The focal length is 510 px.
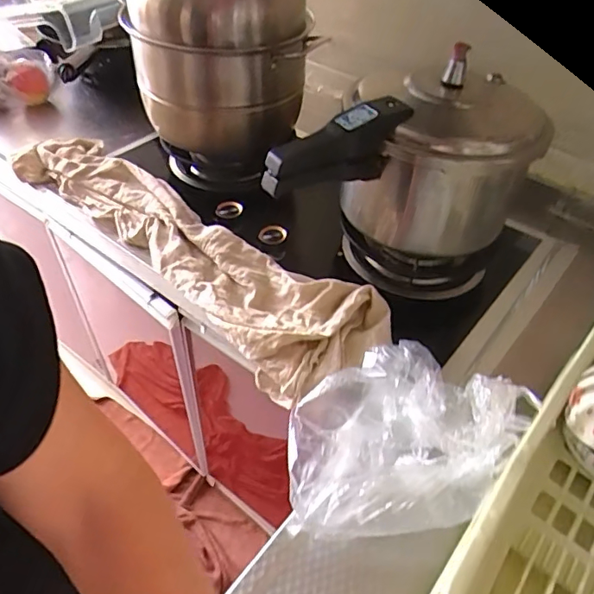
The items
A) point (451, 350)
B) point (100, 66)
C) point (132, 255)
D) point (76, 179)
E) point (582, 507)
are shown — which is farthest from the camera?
point (100, 66)

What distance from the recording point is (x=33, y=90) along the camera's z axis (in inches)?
42.31

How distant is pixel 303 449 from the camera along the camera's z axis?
1.649 ft

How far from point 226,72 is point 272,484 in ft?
3.244

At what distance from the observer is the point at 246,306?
0.709m

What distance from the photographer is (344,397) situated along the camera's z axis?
1.796 feet

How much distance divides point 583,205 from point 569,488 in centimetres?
56.2

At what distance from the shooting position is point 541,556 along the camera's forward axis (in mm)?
455

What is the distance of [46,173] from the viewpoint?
894 millimetres

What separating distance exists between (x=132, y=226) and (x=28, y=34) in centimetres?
71.1

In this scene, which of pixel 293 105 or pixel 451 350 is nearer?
pixel 451 350

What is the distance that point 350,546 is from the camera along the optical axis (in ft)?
1.670

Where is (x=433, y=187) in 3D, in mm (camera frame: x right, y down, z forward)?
(168, -134, 622)

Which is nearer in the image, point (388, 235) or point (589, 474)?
point (589, 474)

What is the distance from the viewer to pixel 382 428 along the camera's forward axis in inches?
21.38

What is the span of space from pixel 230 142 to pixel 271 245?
208 mm

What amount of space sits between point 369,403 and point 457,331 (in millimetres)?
235

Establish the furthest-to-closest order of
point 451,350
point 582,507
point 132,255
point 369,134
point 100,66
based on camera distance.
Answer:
point 100,66
point 132,255
point 451,350
point 369,134
point 582,507

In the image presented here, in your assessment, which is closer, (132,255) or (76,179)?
(132,255)

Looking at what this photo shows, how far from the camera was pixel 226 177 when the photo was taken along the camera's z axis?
0.928 m

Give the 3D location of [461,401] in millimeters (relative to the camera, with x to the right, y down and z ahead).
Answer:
(189, 121, 583)

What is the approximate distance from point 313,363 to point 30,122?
35.50 inches

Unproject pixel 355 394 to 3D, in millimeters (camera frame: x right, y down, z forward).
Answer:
(63, 105, 549)
